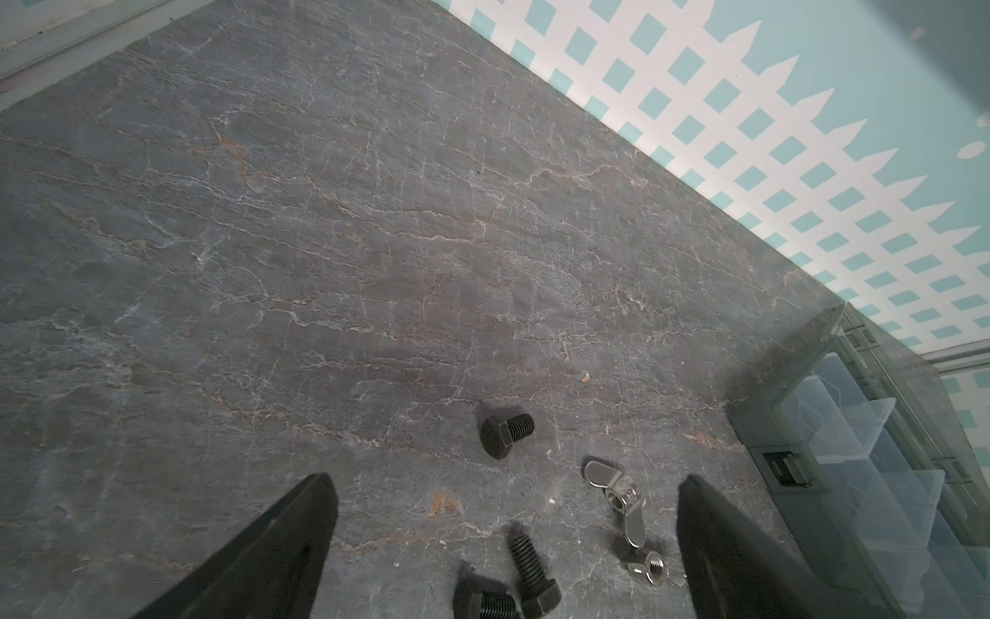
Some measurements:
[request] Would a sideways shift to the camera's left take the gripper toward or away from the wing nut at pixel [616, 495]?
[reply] Away from.
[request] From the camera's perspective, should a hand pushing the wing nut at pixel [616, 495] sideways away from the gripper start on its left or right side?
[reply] Left.
